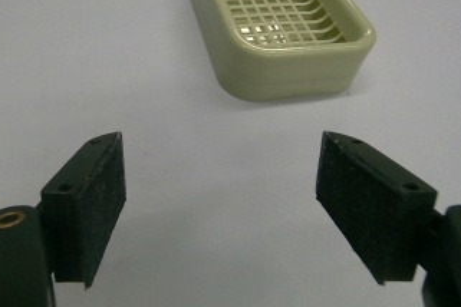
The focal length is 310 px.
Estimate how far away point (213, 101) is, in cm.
17.8
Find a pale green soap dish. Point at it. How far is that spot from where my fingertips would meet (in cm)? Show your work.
Where the fingertips would meet: at (216, 155), depth ~ 11.4 cm
Pale green soap dish: at (287, 30), depth ~ 19.5 cm
Forward = object depth - fingertip depth = 19.5 - 11.4 = 8.1 cm
Right of the fingertips ~ 5.2 cm
Down from the fingertips ~ -7.3 cm
Distance = sqrt(forward**2 + right**2 + down**2) = sqrt(8.1**2 + 5.2**2 + (-7.3)**2) = 12.1 cm
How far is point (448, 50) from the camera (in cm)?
21.7
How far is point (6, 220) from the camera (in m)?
0.066
